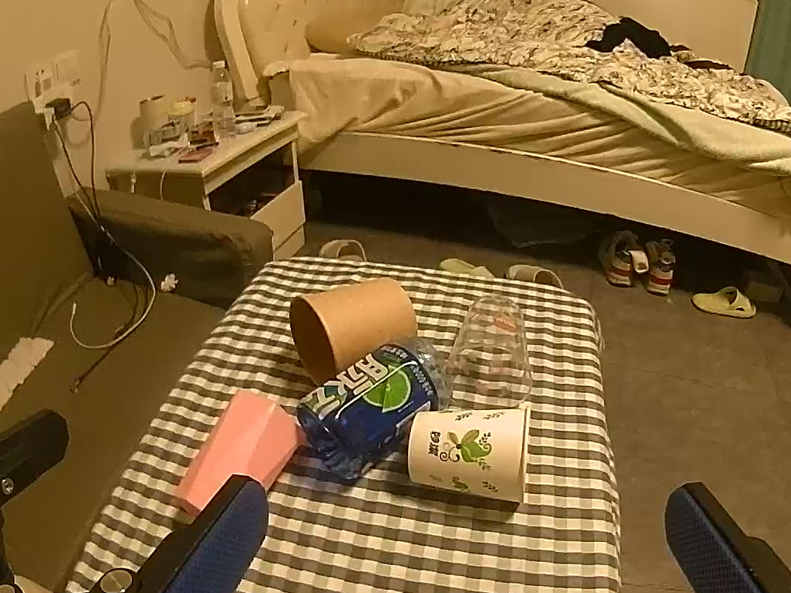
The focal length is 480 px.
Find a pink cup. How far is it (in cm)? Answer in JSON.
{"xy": [240, 452], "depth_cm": 29.5}
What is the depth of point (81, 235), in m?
0.80
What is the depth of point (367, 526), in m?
0.32
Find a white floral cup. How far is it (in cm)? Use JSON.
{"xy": [470, 452], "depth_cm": 31.1}
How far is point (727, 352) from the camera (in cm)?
130.9
